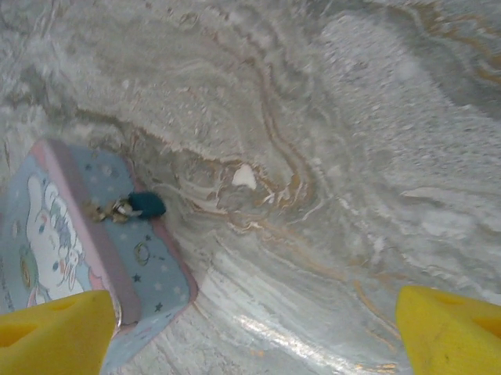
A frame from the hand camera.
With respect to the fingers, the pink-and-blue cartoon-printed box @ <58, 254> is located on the left.
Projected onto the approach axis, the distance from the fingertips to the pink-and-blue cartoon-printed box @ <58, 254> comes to eleven centimetres.
